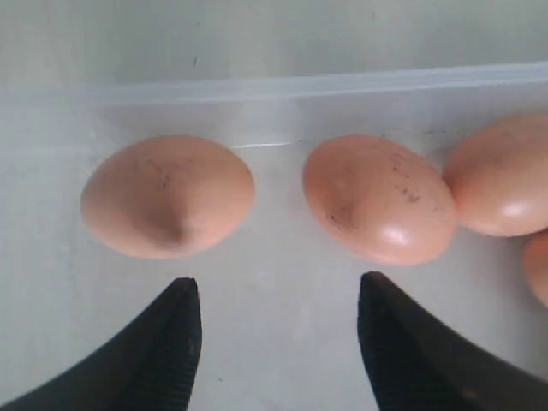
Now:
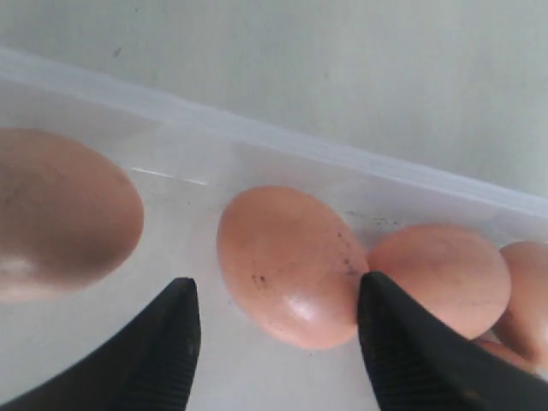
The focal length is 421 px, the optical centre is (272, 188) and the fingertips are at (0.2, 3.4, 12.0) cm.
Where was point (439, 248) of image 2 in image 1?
[503, 143]
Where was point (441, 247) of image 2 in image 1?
[505, 140]
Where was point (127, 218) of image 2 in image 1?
[241, 183]
